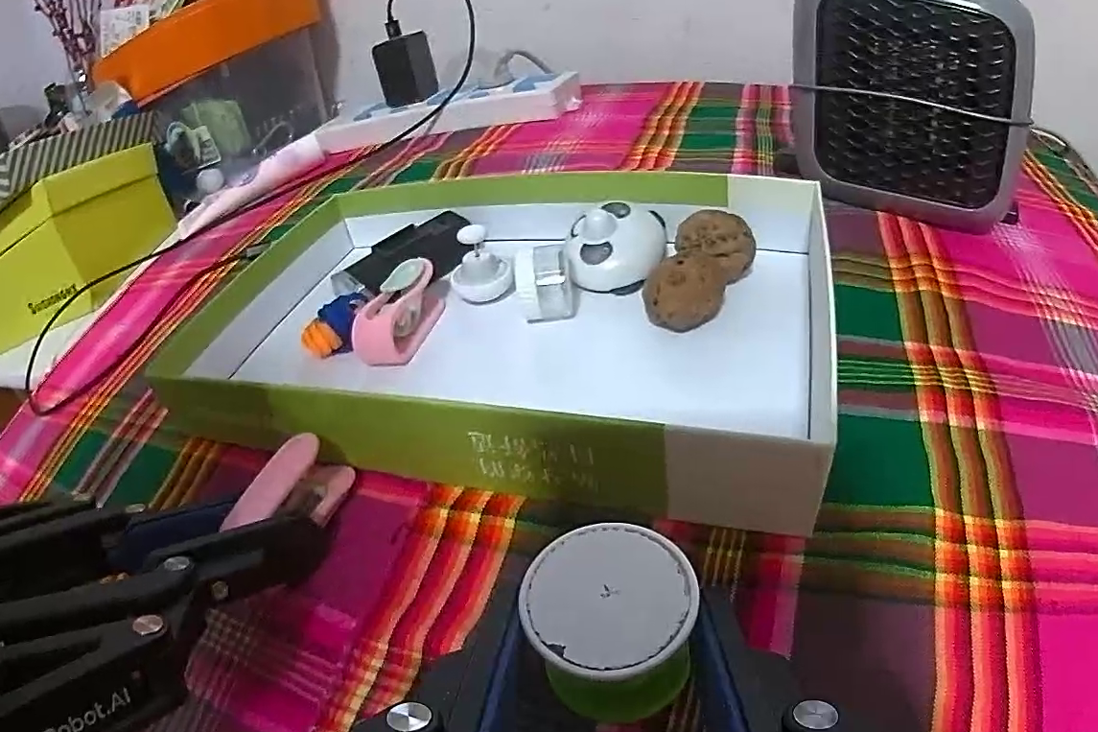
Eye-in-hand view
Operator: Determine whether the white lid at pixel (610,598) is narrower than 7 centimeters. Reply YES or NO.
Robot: YES
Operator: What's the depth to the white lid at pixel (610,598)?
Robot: About 10.6 centimeters
